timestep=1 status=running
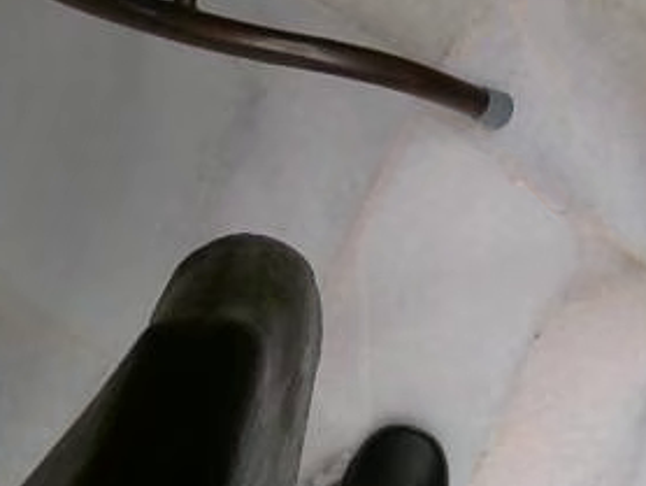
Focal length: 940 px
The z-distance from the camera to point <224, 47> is 22 inches.
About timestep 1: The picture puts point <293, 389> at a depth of 3 inches.
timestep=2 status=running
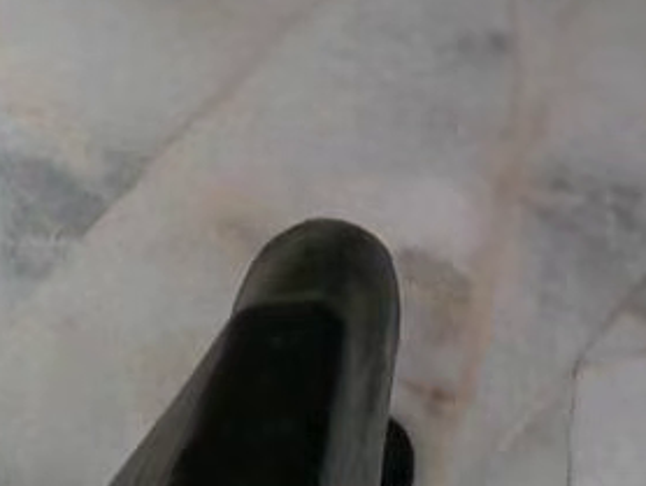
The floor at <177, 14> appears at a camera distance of 28 inches.
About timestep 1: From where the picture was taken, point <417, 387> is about 25 inches away.
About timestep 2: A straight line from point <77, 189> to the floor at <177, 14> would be 6 inches long.
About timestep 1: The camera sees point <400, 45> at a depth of 26 inches.
